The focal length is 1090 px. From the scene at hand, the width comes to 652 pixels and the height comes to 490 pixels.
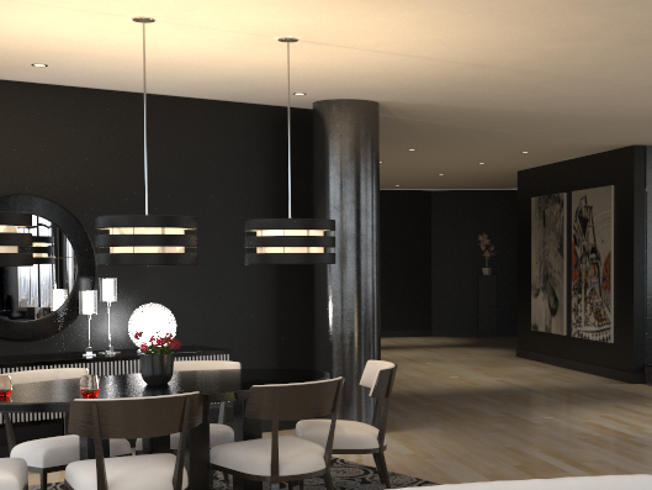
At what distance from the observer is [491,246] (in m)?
20.2

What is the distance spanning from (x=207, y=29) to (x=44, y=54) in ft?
4.53

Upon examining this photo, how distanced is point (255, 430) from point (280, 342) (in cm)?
297

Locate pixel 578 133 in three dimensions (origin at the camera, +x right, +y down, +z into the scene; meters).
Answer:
(2.63, -1.15, 11.22)

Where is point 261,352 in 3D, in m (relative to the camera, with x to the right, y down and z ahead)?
(-0.53, 0.90, 9.15)

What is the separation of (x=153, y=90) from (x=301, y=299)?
7.03 feet

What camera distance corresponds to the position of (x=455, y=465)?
7.48 meters

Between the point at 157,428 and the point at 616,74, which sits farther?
the point at 616,74

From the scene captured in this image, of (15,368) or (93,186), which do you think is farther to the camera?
(93,186)

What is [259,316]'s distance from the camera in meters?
9.14

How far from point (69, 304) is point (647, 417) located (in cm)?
510

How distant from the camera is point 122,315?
27.9 ft

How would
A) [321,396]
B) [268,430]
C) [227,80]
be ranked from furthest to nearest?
[268,430], [227,80], [321,396]

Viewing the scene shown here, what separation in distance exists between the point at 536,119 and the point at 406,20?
14.3 feet

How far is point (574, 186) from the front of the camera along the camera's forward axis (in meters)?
13.9

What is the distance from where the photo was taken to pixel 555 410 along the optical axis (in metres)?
10.2

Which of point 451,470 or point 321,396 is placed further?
point 451,470

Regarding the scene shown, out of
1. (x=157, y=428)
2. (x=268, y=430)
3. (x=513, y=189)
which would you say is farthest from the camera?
(x=513, y=189)

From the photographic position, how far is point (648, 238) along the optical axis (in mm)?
12235

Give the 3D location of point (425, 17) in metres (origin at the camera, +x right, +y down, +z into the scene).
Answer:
(0.54, -1.22, 5.91)

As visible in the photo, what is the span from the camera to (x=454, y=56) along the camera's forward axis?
22.9ft

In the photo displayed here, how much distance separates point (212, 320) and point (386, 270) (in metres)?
11.4

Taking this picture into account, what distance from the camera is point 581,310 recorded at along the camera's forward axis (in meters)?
13.6
